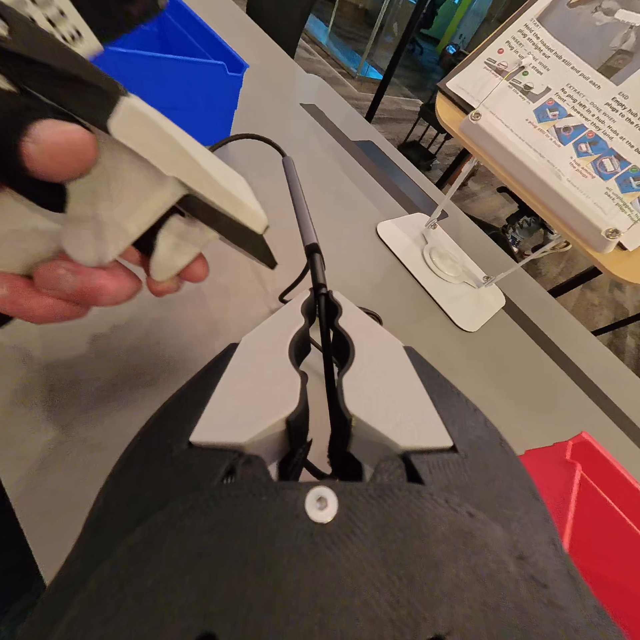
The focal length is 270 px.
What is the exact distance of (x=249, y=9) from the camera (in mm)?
1053

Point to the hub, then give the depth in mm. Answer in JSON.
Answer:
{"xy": [299, 202], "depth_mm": 158}

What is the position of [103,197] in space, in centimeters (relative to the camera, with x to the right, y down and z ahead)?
(-7.6, -4.3, 9.5)

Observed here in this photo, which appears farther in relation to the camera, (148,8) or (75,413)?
(75,413)

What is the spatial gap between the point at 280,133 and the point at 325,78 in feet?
10.18

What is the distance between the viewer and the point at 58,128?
85 mm

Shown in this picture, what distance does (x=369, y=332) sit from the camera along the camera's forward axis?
0.333 feet

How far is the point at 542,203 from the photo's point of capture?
0.30m

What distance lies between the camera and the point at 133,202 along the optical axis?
0.310ft

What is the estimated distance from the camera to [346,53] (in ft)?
10.67

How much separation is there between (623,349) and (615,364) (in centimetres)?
247.8

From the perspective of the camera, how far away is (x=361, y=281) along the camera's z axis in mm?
364

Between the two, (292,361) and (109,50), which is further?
(109,50)

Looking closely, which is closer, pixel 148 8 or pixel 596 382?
pixel 148 8

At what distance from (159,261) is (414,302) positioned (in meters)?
0.32

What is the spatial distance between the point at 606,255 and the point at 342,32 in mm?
5040

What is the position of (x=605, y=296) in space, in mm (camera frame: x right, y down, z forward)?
(2713, -223, 2552)

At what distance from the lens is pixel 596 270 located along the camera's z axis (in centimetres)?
152.6
